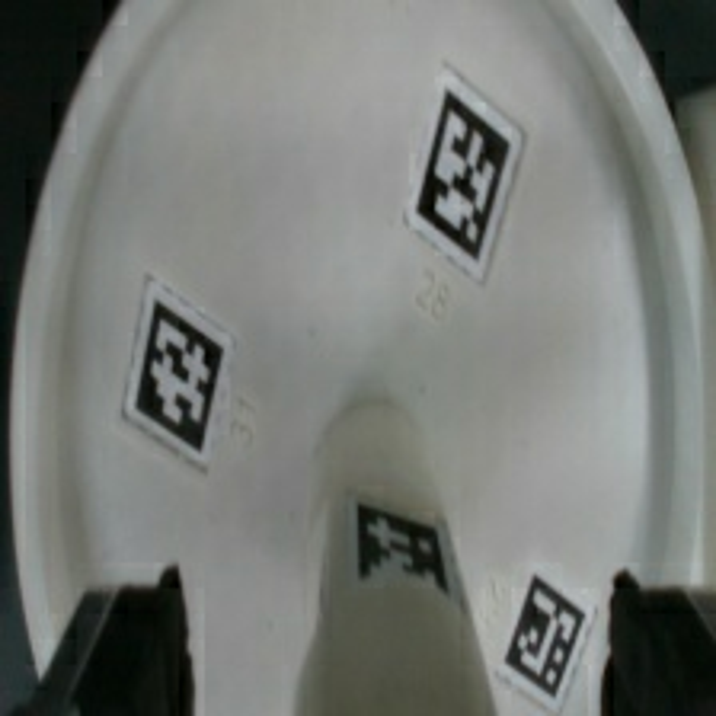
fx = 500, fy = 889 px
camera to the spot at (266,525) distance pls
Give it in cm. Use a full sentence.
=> From the viewpoint of this photo, the spot at (266,525) is 16.2 centimeters away.
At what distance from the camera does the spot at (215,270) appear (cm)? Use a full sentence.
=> Seen from the camera, the spot at (215,270) lies at a depth of 14.8 centimeters.
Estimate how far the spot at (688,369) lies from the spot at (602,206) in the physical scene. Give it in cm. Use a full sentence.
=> The distance from the spot at (602,206) to the spot at (688,369) is 3.9 centimeters.
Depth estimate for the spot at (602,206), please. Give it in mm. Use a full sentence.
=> Measured from the camera, the spot at (602,206) is 150 millimeters away.
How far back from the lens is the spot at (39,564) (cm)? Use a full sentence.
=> Seen from the camera, the spot at (39,564) lies at a depth of 14.5 centimeters.
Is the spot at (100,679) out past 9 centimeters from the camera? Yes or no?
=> no
